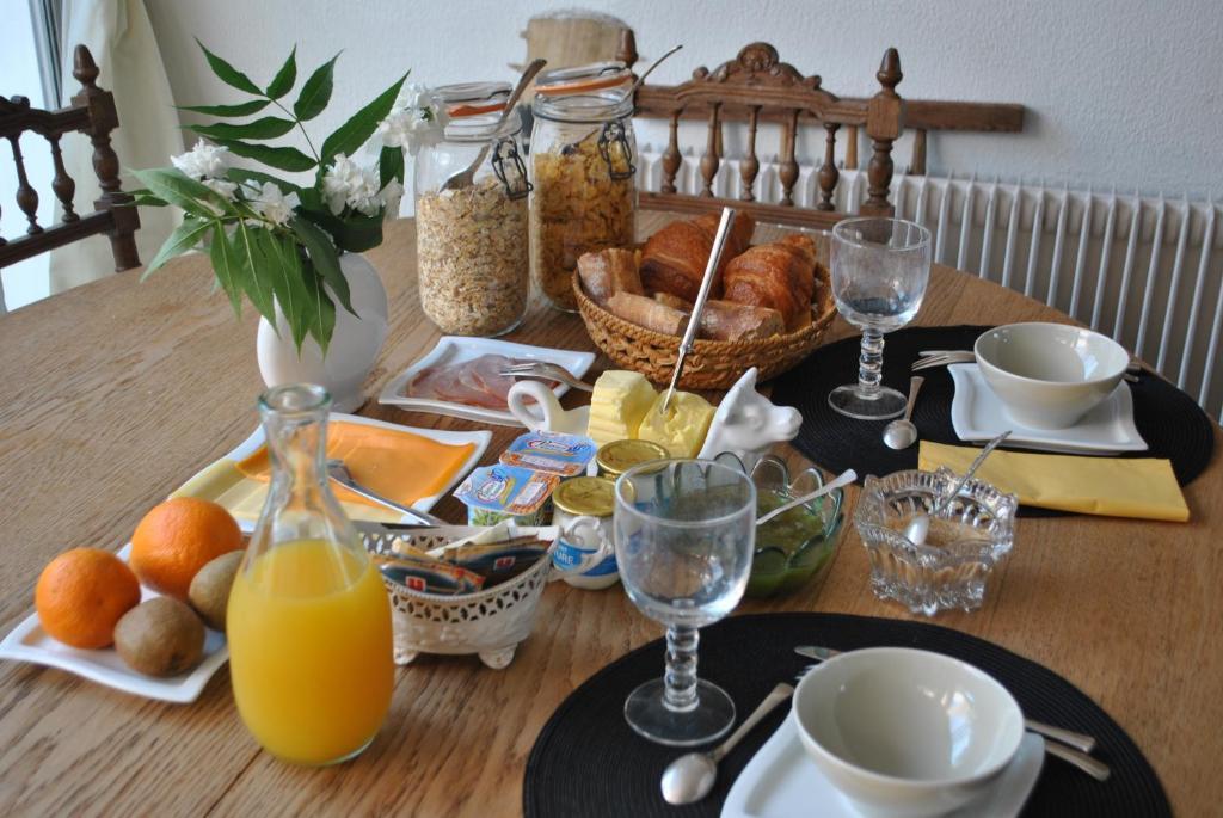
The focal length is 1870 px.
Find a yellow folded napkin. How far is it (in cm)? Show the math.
Pixel: (1074, 481)
Edges: (917, 455), (1184, 499)
Size in the image = √((1184 - 917)² + (499 - 455)²) = 271 px
Actual size ≈ 20.4 cm
Depth = focal length × actual size / size in the image = 1870 × 20.4 / 271 = 140.8 cm
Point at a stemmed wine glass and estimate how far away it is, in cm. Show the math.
Pixel: (683, 582)
Edges: (678, 744), (686, 460)
Size in the image = √((686 - 678)² + (744 - 460)²) = 284 px
Actual size ≈ 16.9 cm
Depth = focal length × actual size / size in the image = 1870 × 16.9 / 284 = 111.3 cm
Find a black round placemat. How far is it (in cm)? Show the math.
Pixel: (933, 407)
Edges: (772, 397), (1212, 429)
Size in the image = √((1212 - 772)² + (429 - 397)²) = 441 px
Actual size ≈ 36.4 cm
Depth = focal length × actual size / size in the image = 1870 × 36.4 / 441 = 154.3 cm
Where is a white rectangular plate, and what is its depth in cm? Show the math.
Pixel: (380, 424)
Edges: (188, 480), (486, 449)
Size in the image = √((486 - 188)² + (480 - 449)²) = 300 px
Actual size ≈ 23.6 cm
Depth = focal length × actual size / size in the image = 1870 × 23.6 / 300 = 147.1 cm
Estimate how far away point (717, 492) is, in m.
1.15
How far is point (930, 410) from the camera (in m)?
1.55
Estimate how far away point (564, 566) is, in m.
1.27
